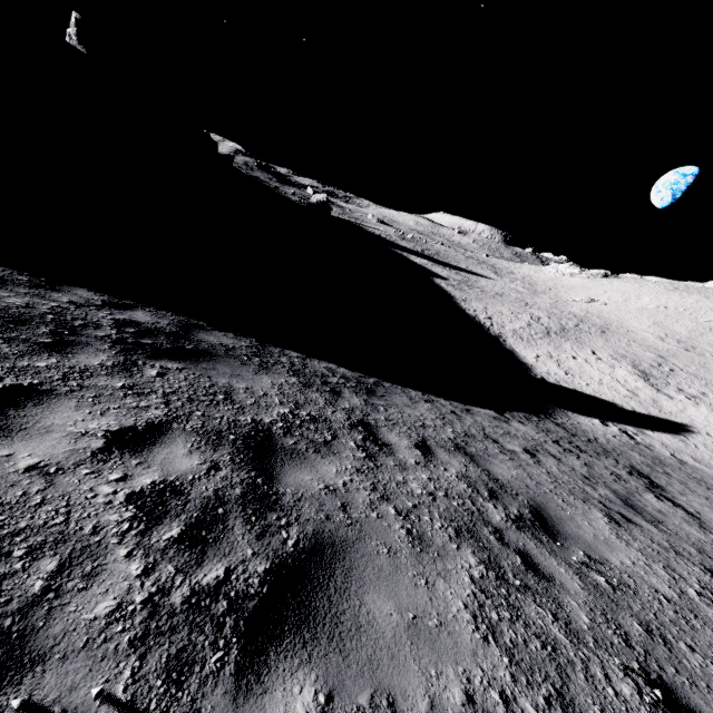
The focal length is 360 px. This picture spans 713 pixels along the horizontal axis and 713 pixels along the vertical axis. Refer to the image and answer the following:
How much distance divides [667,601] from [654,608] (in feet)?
1.48

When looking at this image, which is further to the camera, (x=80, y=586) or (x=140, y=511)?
(x=140, y=511)

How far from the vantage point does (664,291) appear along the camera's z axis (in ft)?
195

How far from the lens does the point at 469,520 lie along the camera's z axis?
4.14 meters

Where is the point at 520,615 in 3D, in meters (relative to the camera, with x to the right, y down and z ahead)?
(1.36, 2.15, 2.95)

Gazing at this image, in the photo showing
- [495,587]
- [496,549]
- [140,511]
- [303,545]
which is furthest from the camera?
[496,549]

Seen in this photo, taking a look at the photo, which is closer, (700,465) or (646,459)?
(646,459)

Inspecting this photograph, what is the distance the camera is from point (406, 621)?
2428mm

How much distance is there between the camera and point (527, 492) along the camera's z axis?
5.85 m

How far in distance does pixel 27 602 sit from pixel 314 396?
4.58m

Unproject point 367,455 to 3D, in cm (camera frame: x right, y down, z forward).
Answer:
(14, 131, 474)

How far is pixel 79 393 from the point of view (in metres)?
3.44

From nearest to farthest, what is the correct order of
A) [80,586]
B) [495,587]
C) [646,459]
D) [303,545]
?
[80,586] → [303,545] → [495,587] → [646,459]

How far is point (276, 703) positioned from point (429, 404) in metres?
8.04

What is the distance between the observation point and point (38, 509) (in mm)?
2158

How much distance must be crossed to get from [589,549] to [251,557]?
4.62 metres

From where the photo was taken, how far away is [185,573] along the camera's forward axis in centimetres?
214

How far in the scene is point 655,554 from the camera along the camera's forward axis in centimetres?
534

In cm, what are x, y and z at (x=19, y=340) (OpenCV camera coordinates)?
(-372, -18, 393)

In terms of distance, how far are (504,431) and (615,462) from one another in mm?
4596

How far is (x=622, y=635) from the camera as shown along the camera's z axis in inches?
128

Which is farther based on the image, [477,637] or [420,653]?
[477,637]

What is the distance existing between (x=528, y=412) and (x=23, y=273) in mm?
16072
